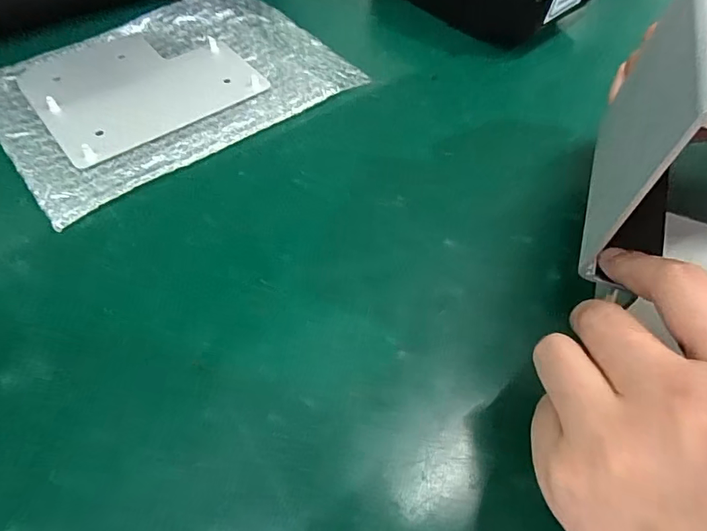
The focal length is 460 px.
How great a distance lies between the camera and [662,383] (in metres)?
0.130

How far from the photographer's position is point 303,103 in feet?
1.007

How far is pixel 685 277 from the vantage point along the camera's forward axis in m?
0.148

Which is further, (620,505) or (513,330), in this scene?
(513,330)

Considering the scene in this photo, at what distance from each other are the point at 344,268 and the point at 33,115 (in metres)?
0.224

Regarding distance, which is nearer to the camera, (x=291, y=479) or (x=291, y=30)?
(x=291, y=479)

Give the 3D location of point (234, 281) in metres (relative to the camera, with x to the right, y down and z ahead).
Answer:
(-0.062, 0.008, 0.240)

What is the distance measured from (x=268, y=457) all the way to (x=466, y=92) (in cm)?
27.3

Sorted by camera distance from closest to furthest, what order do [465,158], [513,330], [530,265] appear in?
[513,330]
[530,265]
[465,158]

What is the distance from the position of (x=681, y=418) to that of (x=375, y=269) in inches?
5.89

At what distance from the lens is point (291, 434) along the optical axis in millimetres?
199

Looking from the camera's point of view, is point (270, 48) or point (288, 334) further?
point (270, 48)

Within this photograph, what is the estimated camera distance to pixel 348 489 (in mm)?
188

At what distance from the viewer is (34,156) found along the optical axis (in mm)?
271

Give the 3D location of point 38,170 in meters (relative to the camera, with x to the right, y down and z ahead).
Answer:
(-0.180, -0.054, 0.265)

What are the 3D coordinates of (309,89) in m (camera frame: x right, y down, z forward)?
(-0.030, -0.120, 0.315)

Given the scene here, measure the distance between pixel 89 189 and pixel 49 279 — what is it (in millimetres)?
56

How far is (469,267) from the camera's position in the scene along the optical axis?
24.6 centimetres

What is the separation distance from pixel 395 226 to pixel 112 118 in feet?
0.637

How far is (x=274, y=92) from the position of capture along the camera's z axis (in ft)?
1.030

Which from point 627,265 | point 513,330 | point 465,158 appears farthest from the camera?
point 465,158

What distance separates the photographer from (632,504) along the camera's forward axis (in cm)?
12.6

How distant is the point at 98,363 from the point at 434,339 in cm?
15.7
